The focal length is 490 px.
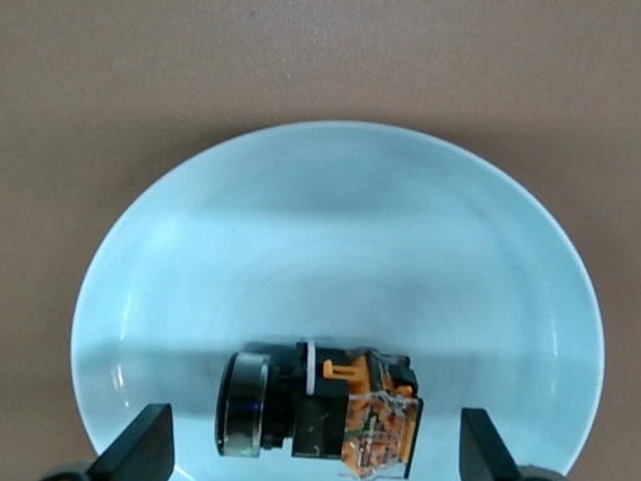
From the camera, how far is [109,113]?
166mm

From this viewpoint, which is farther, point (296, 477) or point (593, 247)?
point (296, 477)

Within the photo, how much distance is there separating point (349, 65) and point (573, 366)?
130mm

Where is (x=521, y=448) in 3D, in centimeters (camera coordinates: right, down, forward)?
(7.8, 8.1, 18.4)

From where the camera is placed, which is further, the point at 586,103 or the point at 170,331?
the point at 170,331

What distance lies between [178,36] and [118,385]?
0.410 feet

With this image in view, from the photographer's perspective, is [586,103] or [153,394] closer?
[586,103]

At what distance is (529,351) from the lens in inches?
6.96

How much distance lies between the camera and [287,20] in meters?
0.155

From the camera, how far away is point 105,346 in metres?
0.178

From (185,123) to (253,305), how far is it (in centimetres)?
6.8

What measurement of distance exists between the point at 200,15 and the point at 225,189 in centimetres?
5.5

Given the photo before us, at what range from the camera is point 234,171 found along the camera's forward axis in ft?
0.522

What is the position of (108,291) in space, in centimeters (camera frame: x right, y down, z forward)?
(-7.2, 1.7, 17.0)

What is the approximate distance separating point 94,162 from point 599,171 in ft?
0.570

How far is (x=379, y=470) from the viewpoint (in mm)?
167

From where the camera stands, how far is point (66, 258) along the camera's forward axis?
182mm

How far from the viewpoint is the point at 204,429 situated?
197mm

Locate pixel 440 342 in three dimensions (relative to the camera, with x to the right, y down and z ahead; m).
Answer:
(0.045, 0.038, 0.182)

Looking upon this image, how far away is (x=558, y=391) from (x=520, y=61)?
11.8 cm

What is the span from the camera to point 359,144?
153 millimetres
